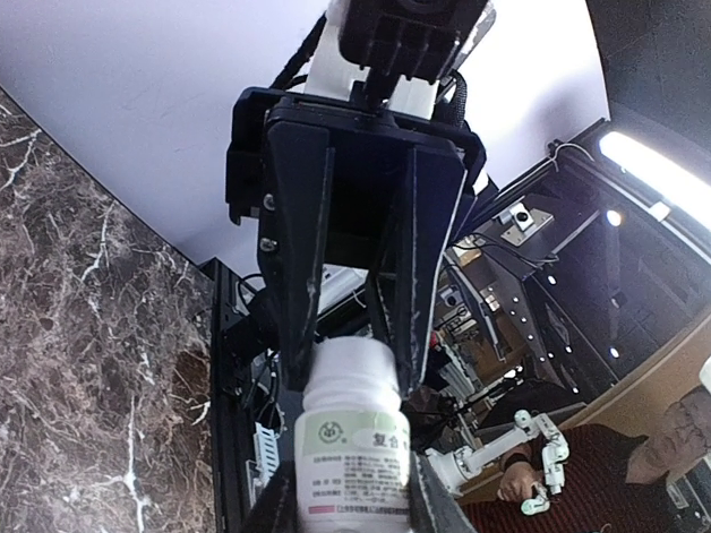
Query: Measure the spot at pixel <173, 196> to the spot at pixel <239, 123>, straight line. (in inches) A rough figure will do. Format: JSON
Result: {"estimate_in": 23}
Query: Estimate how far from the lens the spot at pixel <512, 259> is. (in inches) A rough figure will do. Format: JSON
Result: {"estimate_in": 30}
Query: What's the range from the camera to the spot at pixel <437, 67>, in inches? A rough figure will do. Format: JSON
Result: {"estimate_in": 4}
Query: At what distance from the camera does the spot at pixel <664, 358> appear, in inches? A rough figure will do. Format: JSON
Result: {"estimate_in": 75}
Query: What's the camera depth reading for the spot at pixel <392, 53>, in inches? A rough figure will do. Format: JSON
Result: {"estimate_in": 4}
